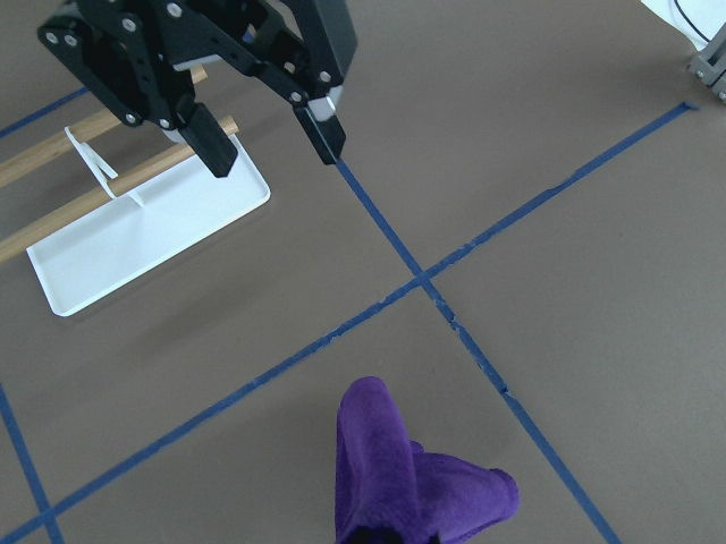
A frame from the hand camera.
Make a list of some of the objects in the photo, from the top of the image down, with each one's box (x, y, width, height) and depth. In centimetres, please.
- wooden rod: [0, 65, 208, 123], 47.0 cm
- wooden rod: [0, 117, 239, 147], 43.3 cm
- white tray: [27, 136, 243, 180], 53.4 cm

